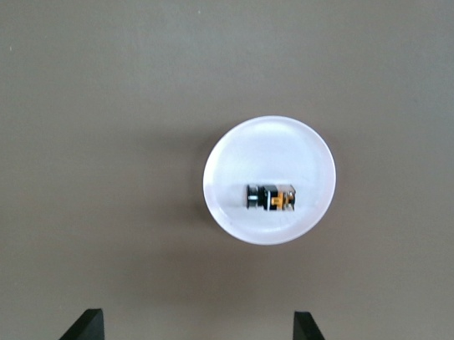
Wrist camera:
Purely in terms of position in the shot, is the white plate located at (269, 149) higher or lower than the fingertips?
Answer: In the shot, the white plate located at (269, 149) appears higher than the fingertips.
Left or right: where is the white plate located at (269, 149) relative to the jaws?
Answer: My answer: right.
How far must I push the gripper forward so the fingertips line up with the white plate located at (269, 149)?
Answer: Roughly 29.6 centimeters ahead of the tips.
